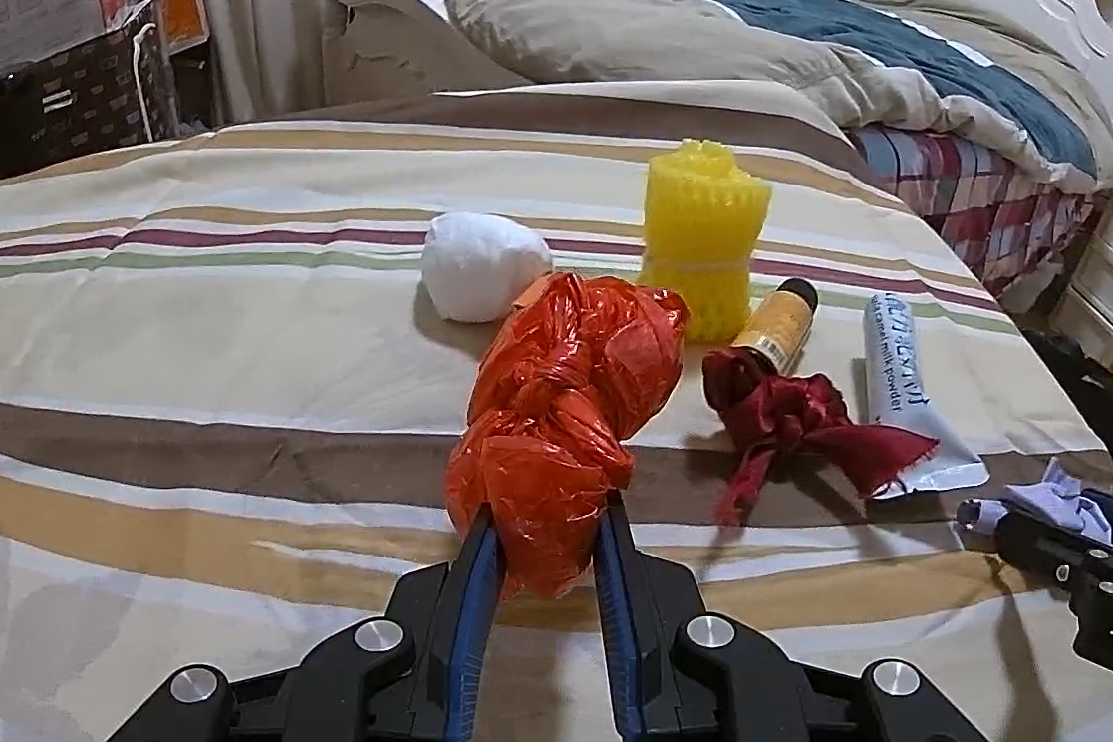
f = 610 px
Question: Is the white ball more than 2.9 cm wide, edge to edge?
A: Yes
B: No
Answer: A

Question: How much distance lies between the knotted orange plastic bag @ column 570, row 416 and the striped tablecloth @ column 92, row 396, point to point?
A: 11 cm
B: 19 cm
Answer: B

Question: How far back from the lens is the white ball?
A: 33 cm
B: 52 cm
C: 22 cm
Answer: C

